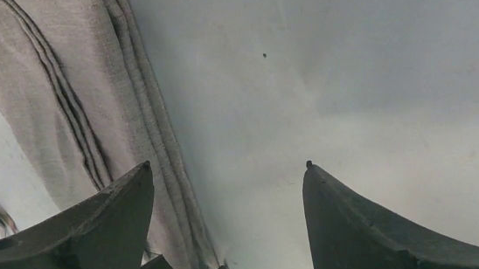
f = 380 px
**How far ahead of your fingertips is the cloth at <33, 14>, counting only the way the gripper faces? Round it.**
11 cm.

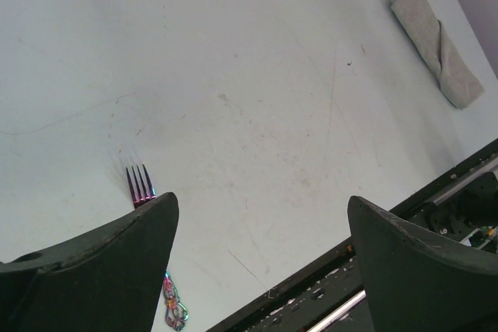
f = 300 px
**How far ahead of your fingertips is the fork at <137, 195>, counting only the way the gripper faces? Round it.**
12 cm.

